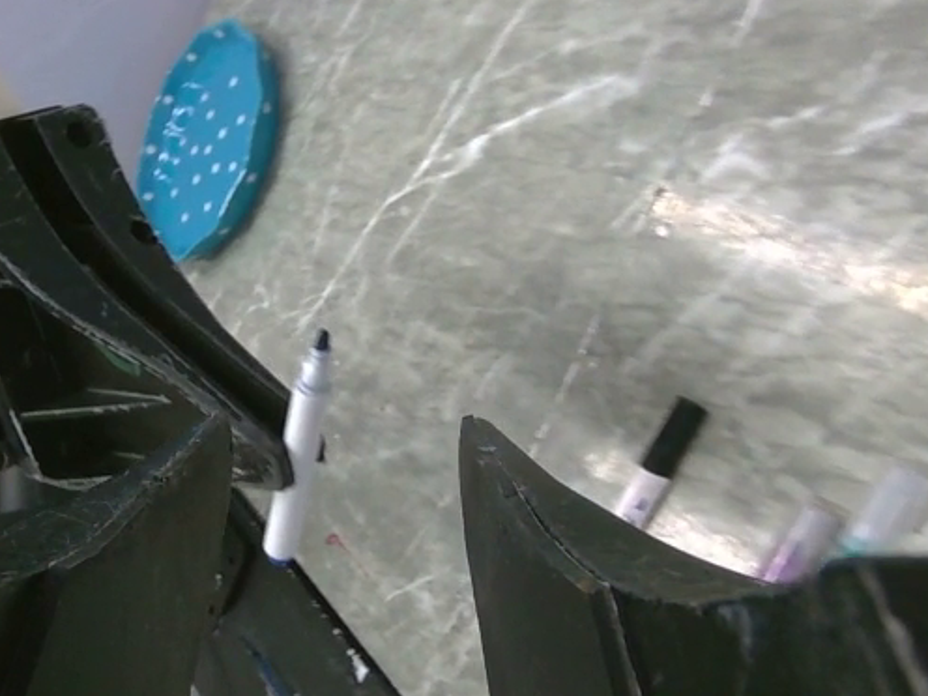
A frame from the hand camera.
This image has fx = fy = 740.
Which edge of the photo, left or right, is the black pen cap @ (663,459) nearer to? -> right
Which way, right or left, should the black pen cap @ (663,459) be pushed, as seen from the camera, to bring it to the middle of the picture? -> left
